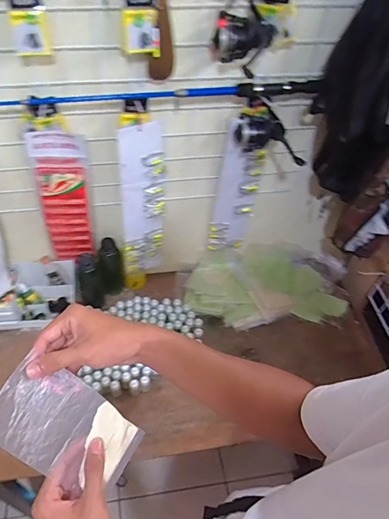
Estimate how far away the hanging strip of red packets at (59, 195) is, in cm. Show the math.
Edges: (49, 130), (80, 255)
Physical span ≈ 29.1 cm
Span in pixels = √((80 − 49)² + (255 − 130)²) = 129 px
Focal length ≈ 390 px
Depth = focal length × physical span ÷ span in pixels = 390 × 29.1 ÷ 129 = 88.0 cm
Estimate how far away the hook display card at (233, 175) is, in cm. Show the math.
Edges: (240, 116), (212, 250)
Physical span ≈ 33.4 cm
Span in pixels = √((240 − 212)² + (250 − 116)²) = 137 px
Depth = focal length × physical span ÷ span in pixels = 390 × 33.4 ÷ 137 = 95.1 cm
